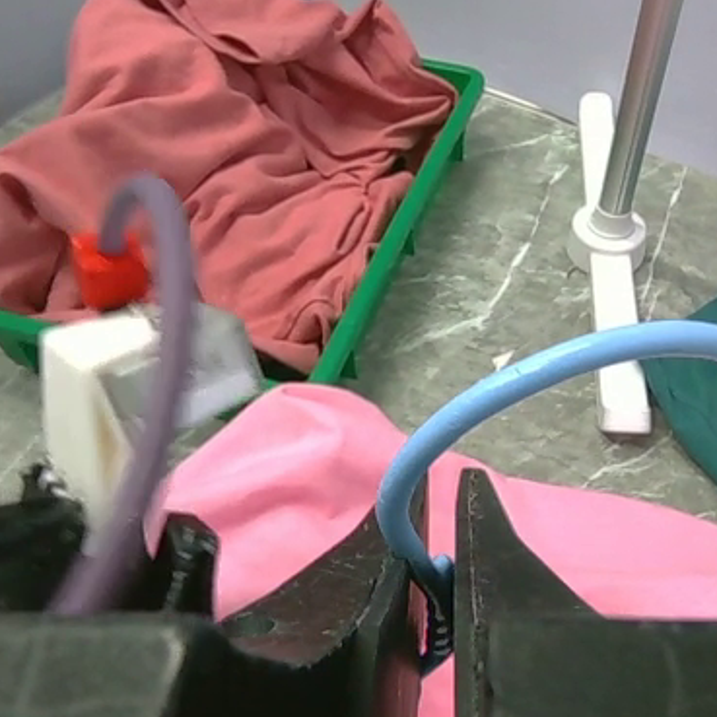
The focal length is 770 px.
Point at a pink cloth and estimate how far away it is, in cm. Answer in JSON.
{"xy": [274, 105], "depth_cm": 55.8}
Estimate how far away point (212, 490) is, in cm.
37.5
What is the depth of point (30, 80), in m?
0.723
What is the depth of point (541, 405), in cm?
50.1
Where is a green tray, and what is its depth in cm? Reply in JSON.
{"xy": [16, 333], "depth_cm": 44.2}
